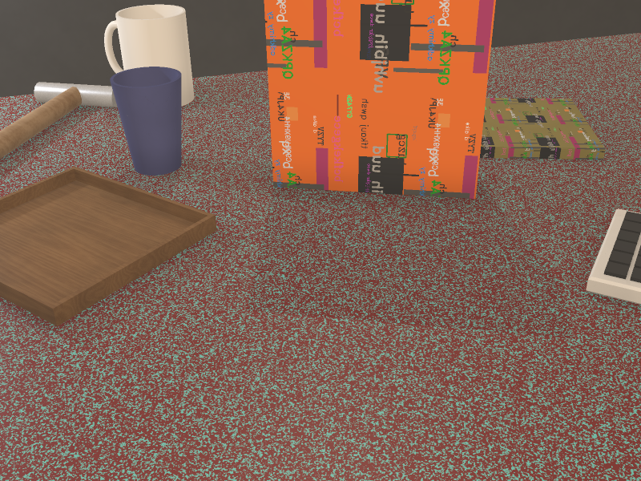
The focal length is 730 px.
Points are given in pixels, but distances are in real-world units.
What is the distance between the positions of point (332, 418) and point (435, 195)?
32.0cm

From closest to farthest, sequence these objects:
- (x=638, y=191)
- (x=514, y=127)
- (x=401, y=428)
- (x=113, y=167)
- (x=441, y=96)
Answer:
(x=401, y=428) < (x=441, y=96) < (x=638, y=191) < (x=113, y=167) < (x=514, y=127)

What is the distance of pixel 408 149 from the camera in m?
0.690

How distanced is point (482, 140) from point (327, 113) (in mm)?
206

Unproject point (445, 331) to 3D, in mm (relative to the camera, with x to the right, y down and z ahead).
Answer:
(89, 65, 523)

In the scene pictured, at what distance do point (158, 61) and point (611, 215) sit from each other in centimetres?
56.2

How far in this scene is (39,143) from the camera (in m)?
0.843

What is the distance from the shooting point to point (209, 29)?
1.264 meters

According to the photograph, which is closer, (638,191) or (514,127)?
(638,191)

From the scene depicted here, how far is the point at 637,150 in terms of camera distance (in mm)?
803

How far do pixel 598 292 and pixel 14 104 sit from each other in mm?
771

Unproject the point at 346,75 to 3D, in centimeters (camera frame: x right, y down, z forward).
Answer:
(2.4, -15.0, 66.4)

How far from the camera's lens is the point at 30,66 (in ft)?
3.966

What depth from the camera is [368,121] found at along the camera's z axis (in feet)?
2.239

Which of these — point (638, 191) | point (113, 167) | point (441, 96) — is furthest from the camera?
point (113, 167)

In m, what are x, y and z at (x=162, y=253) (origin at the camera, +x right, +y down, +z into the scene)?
(-0.132, 0.011, 0.607)

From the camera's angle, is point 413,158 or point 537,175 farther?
point 537,175

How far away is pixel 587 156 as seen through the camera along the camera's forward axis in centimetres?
78.1

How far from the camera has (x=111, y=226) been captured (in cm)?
66.1

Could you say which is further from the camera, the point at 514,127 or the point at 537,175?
the point at 514,127

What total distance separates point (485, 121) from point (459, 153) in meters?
0.187

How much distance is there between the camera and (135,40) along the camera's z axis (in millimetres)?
895

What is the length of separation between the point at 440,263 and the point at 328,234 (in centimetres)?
10.6
